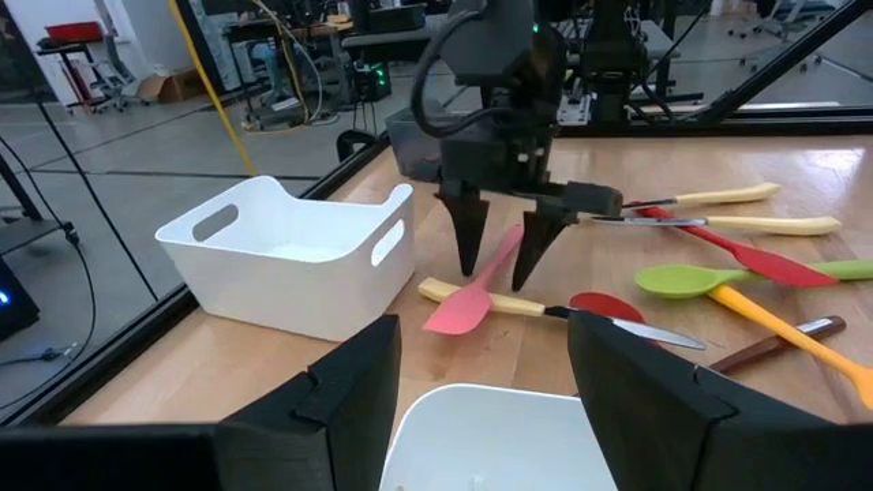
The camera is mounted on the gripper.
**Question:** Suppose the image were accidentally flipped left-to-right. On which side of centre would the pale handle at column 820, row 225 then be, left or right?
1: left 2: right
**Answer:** 1

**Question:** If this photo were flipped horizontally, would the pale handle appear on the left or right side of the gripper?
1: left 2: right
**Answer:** 1

